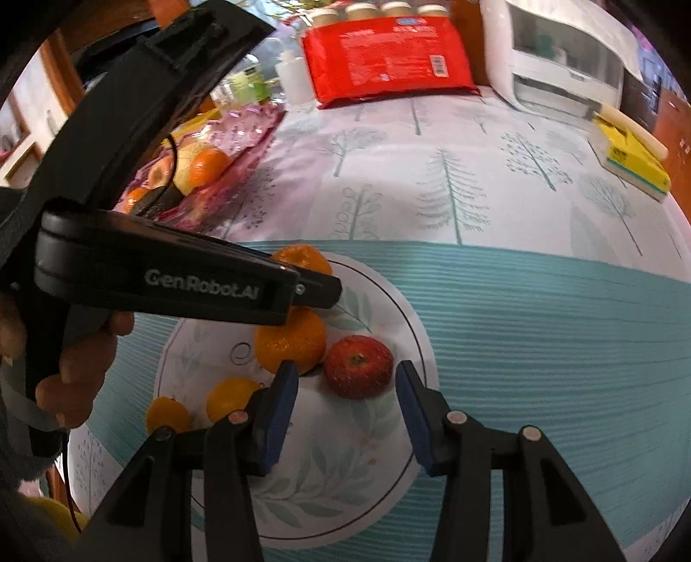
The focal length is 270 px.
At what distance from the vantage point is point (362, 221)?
0.670 feet

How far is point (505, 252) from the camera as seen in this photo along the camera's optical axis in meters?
0.164

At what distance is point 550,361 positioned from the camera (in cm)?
12.0

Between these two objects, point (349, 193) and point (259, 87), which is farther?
point (259, 87)

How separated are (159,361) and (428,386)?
8.05 inches

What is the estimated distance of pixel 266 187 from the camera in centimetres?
26.5

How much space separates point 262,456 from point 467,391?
109 millimetres

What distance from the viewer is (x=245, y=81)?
40.9 centimetres

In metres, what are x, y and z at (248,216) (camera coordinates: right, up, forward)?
(-0.098, 0.081, 0.243)

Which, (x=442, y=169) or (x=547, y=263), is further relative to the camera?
(x=442, y=169)

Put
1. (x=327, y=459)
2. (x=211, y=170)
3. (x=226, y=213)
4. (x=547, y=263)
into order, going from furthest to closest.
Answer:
(x=226, y=213)
(x=211, y=170)
(x=547, y=263)
(x=327, y=459)

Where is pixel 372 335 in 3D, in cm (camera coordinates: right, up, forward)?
(1.5, -2.2, 15.4)

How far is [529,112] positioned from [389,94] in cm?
25.1

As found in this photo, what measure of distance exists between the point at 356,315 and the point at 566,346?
5.49 inches

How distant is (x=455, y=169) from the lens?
221mm

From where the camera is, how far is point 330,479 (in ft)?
0.378

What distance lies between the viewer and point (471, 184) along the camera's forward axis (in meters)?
0.207
